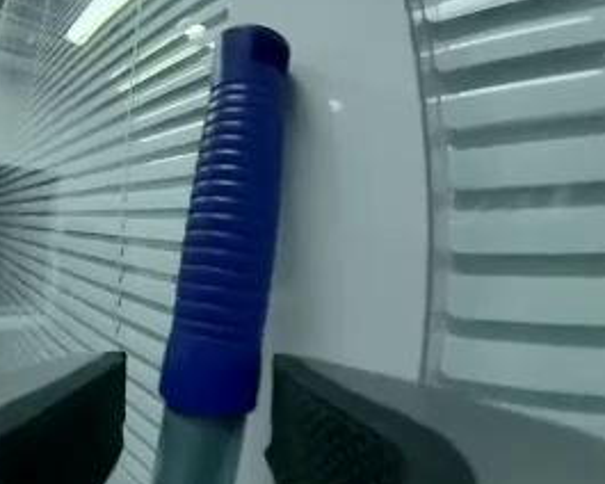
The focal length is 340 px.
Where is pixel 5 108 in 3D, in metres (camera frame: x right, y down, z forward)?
(-0.770, -0.345, 0.638)

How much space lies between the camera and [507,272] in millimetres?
137

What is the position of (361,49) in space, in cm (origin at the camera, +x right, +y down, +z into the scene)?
(3.4, -9.4, 16.1)

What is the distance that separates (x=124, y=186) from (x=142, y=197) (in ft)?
0.115

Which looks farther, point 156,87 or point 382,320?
point 156,87

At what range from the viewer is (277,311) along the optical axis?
0.189 meters

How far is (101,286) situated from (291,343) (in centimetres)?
21.8

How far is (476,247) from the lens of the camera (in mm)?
142

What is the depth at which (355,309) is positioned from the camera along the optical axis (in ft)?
0.547

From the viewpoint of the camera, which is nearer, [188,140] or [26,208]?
[188,140]

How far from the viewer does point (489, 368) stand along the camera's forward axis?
5.49 inches

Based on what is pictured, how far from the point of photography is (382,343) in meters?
0.160

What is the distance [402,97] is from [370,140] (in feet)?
0.080

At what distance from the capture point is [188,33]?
0.767ft

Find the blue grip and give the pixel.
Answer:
(229,208)

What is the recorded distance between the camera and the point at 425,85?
14.7cm

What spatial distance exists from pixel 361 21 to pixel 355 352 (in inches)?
6.34

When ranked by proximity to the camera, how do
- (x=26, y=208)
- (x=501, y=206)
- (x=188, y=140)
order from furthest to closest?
(x=26, y=208) → (x=188, y=140) → (x=501, y=206)
